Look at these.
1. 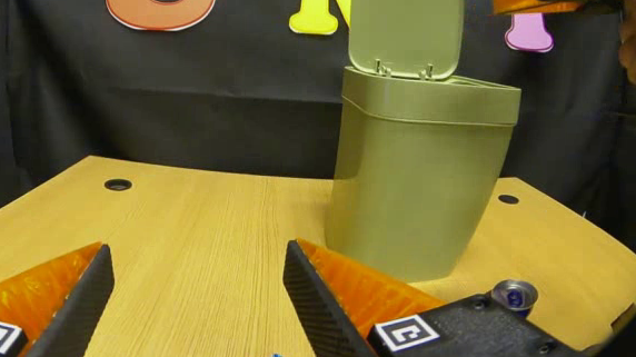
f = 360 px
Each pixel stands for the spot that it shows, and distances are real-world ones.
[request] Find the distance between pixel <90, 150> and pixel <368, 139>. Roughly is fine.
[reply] approx 69 cm
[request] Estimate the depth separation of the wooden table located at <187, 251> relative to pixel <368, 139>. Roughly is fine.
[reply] Approximately 8 cm.
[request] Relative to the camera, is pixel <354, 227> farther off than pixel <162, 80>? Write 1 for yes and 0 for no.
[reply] 0
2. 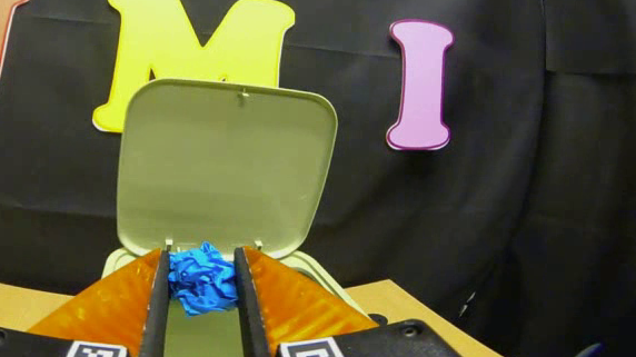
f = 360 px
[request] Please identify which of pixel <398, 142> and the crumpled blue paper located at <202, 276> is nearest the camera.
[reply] The closer one is the crumpled blue paper located at <202, 276>.
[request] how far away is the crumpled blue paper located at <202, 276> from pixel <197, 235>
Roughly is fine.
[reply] roughly 20 cm
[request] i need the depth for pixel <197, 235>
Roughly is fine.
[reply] Somewhere near 31 cm.
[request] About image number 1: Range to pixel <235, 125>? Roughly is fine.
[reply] It's roughly 77 cm from the lens.
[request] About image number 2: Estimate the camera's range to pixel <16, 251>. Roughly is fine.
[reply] It's about 45 cm away.
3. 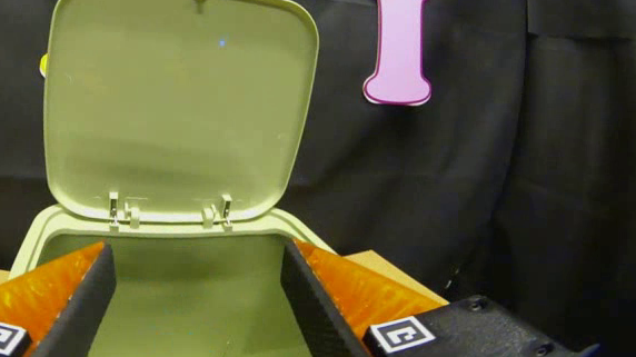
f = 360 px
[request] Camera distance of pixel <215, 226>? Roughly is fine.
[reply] Close to 27 cm.
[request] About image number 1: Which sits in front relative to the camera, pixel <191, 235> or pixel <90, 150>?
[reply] Pixel <191, 235>, by the look of it.
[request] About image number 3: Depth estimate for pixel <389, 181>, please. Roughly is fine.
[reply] Roughly 72 cm from the viewpoint.
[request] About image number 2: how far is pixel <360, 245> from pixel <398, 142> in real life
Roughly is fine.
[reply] Roughly 25 cm.
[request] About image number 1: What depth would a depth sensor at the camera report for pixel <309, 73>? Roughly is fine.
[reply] I'd estimate 76 cm.
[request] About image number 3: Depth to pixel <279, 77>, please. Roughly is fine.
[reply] Approximately 22 cm.
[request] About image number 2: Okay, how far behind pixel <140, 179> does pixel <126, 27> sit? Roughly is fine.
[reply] Roughly 20 cm.
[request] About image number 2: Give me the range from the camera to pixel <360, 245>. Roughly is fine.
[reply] The depth is 76 cm.
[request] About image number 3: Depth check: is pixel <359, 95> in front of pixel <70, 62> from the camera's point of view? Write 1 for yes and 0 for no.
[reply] 0
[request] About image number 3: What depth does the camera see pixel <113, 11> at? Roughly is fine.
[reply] The camera is 16 cm from pixel <113, 11>.
